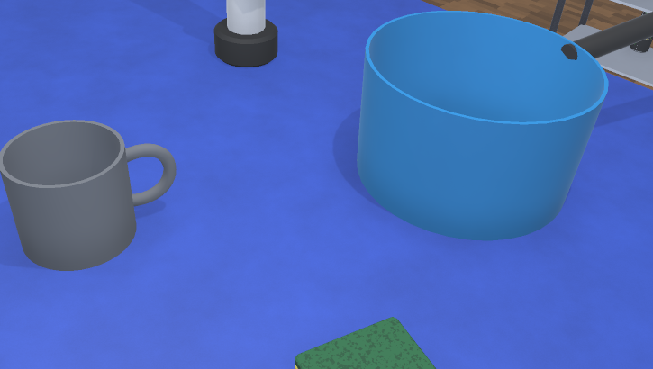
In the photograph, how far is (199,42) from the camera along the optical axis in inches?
31.19

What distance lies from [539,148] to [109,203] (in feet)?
1.029

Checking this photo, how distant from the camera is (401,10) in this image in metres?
0.909

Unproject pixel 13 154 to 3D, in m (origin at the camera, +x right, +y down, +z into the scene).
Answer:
(-0.226, -0.022, 0.484)

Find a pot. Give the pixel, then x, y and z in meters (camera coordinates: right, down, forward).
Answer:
(489, 81), at (0.163, -0.103, 0.660)

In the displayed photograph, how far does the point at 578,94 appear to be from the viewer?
58.4 cm

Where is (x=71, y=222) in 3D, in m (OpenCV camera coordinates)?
(-0.176, 0.026, 0.463)

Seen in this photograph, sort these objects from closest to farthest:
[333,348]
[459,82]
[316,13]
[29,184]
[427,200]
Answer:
[333,348], [29,184], [427,200], [459,82], [316,13]

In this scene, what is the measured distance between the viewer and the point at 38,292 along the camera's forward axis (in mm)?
471

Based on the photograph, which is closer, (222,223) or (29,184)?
(29,184)

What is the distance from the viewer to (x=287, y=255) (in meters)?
0.515

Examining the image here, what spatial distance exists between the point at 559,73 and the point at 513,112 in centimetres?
6.9

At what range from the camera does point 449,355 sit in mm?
448

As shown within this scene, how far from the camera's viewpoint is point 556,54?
0.603 m

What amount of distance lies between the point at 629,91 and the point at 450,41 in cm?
26.3

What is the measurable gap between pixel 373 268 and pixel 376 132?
0.366 feet

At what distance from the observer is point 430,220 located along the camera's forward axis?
0.539 metres

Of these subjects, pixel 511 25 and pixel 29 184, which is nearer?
pixel 29 184

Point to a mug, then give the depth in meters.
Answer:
(80, 208), 0.459 meters
